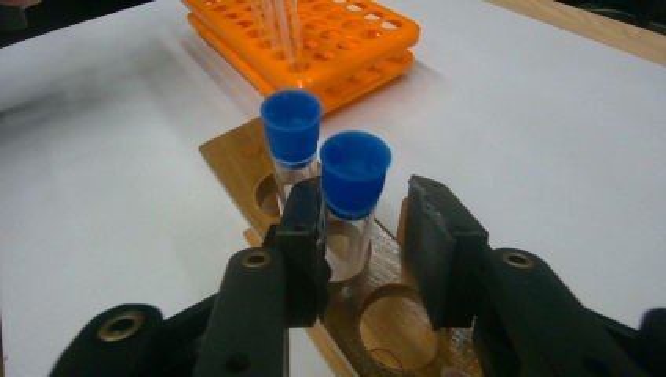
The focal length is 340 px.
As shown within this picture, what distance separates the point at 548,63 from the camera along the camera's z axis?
0.304 metres

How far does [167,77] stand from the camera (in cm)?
33.6

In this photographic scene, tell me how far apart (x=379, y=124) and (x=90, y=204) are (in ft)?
0.722

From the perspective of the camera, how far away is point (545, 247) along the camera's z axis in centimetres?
19.5

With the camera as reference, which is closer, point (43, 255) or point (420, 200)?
point (420, 200)

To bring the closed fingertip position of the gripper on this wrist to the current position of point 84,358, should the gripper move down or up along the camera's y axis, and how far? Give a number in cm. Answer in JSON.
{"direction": "down", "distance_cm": 1.9}

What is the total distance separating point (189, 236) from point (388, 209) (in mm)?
129

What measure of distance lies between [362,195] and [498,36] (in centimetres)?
35.0

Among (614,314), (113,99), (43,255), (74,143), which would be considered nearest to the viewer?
(614,314)

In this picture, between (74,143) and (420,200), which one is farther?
(74,143)

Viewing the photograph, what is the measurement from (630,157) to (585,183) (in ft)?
0.142

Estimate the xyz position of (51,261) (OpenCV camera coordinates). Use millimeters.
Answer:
(-178, 47, 214)

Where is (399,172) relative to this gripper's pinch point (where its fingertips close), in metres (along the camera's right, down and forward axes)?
(0.038, -0.018, 0.126)

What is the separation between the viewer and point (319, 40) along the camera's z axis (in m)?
0.267

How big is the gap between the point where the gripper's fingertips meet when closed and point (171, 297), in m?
0.140

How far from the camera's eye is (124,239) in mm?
220

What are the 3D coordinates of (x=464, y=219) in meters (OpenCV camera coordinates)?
(0.029, 0.007, 0.076)

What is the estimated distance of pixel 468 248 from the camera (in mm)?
71

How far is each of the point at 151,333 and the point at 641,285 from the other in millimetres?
229

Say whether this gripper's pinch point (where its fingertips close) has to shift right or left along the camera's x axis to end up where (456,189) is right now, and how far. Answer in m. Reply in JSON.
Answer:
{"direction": "right", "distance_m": 0.073}

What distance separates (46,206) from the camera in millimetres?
244

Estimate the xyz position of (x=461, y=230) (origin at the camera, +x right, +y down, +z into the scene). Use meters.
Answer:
(0.027, 0.009, 0.072)

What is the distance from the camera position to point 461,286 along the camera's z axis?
7.4cm

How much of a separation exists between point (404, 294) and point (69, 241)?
9.28 inches

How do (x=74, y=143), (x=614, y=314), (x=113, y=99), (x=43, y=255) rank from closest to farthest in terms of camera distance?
(x=614, y=314) < (x=43, y=255) < (x=74, y=143) < (x=113, y=99)

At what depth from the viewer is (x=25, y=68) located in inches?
14.53
